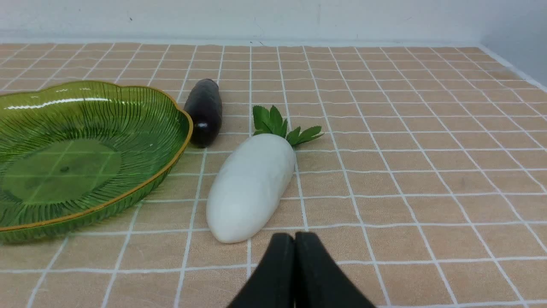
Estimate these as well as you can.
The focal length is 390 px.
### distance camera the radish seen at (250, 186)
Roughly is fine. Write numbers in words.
twelve inches

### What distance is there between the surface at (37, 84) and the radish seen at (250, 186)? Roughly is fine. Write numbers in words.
fifteen inches

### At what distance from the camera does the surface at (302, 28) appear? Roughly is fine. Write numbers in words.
twenty-seven inches

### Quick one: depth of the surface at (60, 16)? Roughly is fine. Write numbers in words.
twenty-five inches

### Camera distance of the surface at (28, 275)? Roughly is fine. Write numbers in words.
ten inches

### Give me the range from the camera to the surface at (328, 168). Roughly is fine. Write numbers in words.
fifteen inches

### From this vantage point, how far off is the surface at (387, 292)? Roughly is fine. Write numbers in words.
eleven inches

